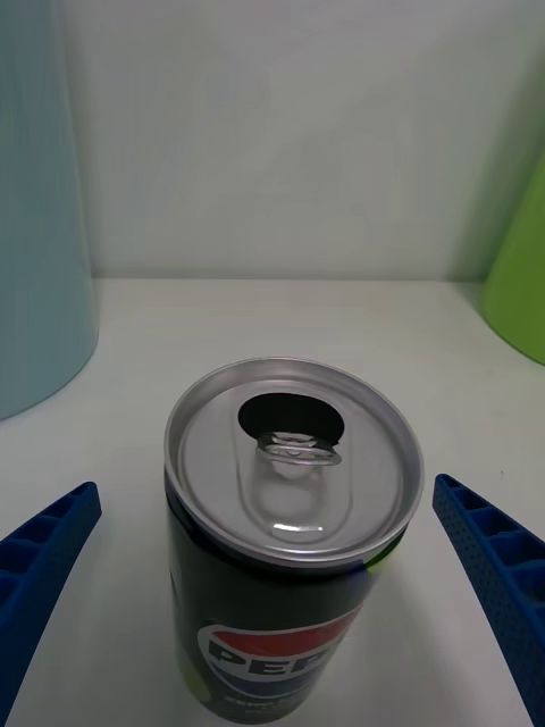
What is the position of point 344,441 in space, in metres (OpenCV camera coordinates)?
(0.016, 0.016, 0.095)

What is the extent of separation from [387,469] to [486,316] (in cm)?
30.4

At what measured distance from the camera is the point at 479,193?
0.348 meters

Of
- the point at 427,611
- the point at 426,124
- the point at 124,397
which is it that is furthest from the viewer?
the point at 426,124

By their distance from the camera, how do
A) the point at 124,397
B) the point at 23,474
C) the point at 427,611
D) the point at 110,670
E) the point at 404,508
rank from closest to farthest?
the point at 404,508 < the point at 110,670 < the point at 427,611 < the point at 23,474 < the point at 124,397

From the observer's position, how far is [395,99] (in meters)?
0.296

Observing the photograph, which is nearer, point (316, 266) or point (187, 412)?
point (187, 412)

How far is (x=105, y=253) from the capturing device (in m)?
0.339

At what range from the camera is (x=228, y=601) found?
84 mm

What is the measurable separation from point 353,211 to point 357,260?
4.3cm

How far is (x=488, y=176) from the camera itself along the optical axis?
1.116 ft

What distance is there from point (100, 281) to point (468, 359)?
276 mm

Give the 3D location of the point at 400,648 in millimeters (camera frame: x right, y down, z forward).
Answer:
(46, 101, 158)

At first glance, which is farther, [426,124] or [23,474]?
[426,124]

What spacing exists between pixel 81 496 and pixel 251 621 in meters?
0.072

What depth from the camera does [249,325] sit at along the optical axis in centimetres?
31.2

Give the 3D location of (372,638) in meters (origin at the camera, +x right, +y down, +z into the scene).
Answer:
(0.037, 0.099, 0.160)

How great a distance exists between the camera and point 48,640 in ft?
0.486

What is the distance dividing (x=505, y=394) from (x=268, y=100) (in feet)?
0.795

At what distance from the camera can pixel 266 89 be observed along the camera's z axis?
28.1 centimetres

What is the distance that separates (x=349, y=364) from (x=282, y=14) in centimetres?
21.1

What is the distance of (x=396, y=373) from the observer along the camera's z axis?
28.8cm

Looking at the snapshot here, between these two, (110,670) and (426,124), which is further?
(426,124)
